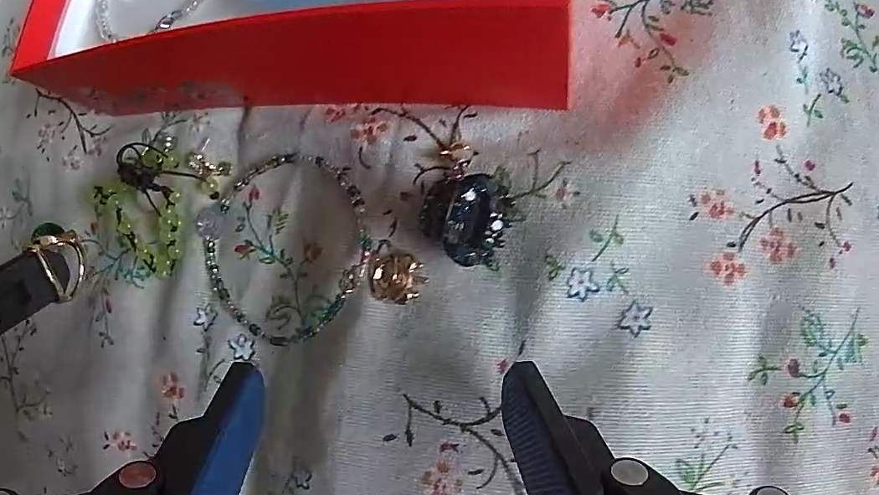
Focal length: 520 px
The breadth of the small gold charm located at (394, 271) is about 1.7 centimeters.
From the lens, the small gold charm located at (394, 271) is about 14.4 centimeters away.
